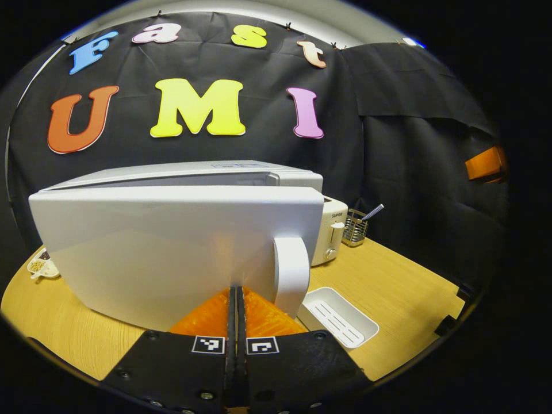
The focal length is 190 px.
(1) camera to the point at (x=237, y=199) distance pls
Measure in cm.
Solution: roughly 11.5 cm
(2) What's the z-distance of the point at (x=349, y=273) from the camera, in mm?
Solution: roughly 389 mm
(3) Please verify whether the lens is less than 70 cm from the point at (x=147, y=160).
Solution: yes
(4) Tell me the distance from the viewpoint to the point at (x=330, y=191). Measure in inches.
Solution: roughly 33.5 in
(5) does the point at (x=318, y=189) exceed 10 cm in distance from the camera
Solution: yes
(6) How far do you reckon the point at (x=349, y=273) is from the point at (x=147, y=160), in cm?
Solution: roughly 70.0 cm
